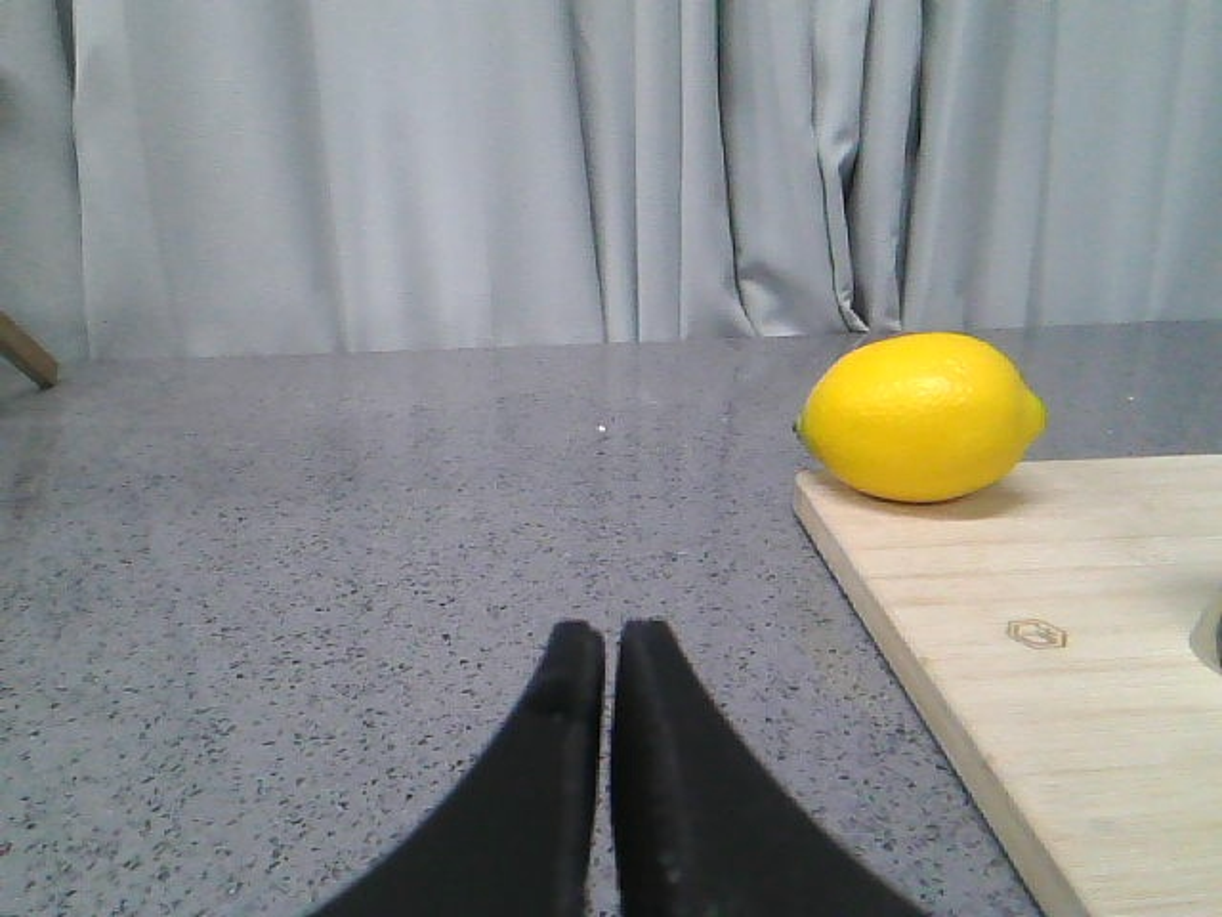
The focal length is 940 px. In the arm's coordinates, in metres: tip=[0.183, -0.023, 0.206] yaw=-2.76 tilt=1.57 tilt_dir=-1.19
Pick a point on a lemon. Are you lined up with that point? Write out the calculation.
Lemon: pixel (921, 419)
Going straight down, the gripper lands: below the image
Error right in the image ≈ 0.116 m
Error up in the image ≈ 0.225 m
Image right, in the arm's axes = (cos(yaw), sin(yaw)) = (cos(-2.76), sin(-2.76)) = (-0.928, -0.372)
Image up, in the arm's axes = (-sin(yaw), cos(yaw)) = (0.372, -0.928)
Move = error right × image right + error up × image up = 0.116 × (-0.928, -0.372) + 0.225 × (0.372, -0.928) = (-0.024, -0.252) m
New position = tip + move = (0.183, -0.023) + (-0.024, -0.252) = (0.159, -0.275) m
Length of the move = √((-0.024)² + (-0.252)²) = 0.253 m
Lined up (within 0.02 m)? 0.253 ≥ 0.02, so no
